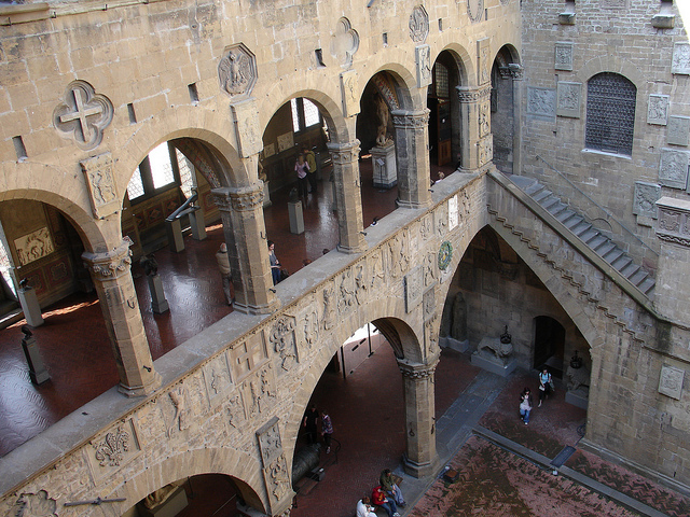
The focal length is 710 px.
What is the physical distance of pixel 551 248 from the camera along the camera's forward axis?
20594 millimetres

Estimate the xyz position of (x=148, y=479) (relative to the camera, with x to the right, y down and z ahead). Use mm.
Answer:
(-3282, 3696, 11914)

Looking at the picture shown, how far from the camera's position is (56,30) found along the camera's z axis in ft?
31.9

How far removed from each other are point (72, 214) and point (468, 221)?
12.6 m

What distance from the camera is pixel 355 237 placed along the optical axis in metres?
16.0

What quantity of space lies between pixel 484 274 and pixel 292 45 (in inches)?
523

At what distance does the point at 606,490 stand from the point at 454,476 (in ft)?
13.9

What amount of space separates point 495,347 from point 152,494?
1250 cm

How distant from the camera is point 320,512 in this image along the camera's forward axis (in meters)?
19.1

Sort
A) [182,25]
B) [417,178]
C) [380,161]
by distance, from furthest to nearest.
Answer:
[380,161], [417,178], [182,25]

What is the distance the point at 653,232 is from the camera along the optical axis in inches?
811

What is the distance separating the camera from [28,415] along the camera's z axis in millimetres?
12016

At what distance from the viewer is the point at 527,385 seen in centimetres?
2422

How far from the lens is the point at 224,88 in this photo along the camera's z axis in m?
12.4

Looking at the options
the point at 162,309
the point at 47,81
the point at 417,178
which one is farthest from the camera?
the point at 417,178

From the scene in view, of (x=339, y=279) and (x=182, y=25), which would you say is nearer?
(x=182, y=25)

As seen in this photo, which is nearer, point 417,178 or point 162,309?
point 162,309

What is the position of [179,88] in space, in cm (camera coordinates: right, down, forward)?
(-269, -276, 1162)

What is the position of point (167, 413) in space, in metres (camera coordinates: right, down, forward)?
(-3.01, 2.62, 12.11)

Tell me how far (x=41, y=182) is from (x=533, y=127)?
53.1ft

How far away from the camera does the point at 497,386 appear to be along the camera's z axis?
79.6 ft

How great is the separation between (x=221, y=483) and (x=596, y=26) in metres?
16.5

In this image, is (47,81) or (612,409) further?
(612,409)
